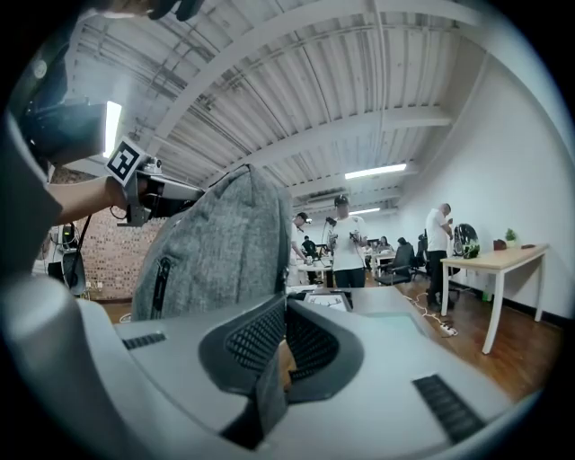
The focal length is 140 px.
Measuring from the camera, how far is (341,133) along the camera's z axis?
170.1 cm

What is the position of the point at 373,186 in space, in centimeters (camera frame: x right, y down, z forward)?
(278.7, -136.3, 379.2)

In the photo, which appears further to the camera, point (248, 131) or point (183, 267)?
point (248, 131)

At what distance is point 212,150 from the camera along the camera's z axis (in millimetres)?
2244

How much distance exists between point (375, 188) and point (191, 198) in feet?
16.409

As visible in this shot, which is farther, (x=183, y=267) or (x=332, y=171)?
(x=332, y=171)

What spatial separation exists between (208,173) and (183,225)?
3667 mm

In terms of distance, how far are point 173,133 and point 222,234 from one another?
2.862 meters

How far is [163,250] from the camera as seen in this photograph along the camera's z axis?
0.103 meters

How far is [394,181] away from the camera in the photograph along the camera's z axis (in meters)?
3.373

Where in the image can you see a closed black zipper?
[159,274]

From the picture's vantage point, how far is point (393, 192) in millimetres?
3745

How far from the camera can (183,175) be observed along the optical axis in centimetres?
284.5

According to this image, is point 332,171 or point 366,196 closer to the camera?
point 332,171

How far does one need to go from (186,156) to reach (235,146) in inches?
44.30

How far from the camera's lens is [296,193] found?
382.0 centimetres

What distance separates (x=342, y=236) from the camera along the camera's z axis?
4.605 ft

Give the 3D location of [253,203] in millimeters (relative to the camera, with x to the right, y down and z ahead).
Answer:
(-31, -25, 128)
